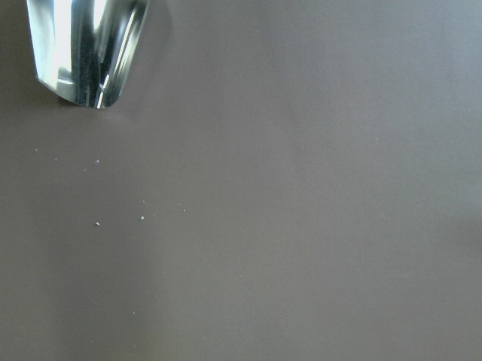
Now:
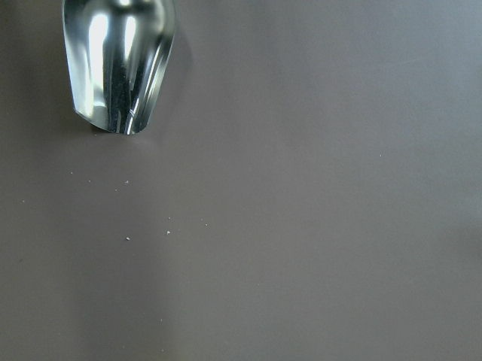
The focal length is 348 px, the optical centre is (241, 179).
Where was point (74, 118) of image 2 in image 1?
[38, 88]
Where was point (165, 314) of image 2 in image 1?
[138, 307]
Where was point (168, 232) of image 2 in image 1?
[142, 218]
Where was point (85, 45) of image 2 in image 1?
[50, 7]
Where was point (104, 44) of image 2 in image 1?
[72, 7]
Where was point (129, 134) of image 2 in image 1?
[99, 108]
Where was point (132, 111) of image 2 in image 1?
[101, 85]
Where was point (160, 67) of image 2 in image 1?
[133, 34]
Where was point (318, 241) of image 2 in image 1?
[306, 230]
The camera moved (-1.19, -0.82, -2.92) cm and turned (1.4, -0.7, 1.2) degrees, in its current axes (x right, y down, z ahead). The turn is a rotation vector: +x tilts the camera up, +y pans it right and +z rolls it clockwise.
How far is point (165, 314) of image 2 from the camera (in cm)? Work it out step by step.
Same point in image 1: (138, 307)
Lens distortion: small
Without the rotation = (138, 307) rotated by (-1.4, 0.7, -1.2) degrees = (144, 318)
Shift in x = 144 − 165 = -21 px
Pixels from centre = 144 − 241 = -97 px
Depth = (focal length × move right − pixels from centre × move ahead) / shift = (348 × (-1.19) − (-97) × (-2.92)) / (-21) = (-414.12 − 283.24) / (-21) = -697.36 / (-21) = 33.2 cm
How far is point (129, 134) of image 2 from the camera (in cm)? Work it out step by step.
Same point in image 1: (99, 108)
Lens distortion: small
Without the rotation = (99, 108) rotated by (-1.4, 0.7, -1.2) degrees = (103, 120)
Shift in x = 103 − 129 = -26 px
Pixels from centre = 103 − 241 = -138 px
Depth = (focal length × move right − pixels from centre × move ahead) / shift = (348 × (-1.19) − (-138) × (-2.92)) / (-26) = (-414.12 − 402.96) / (-26) = -817.08 / (-26) = 31.4 cm
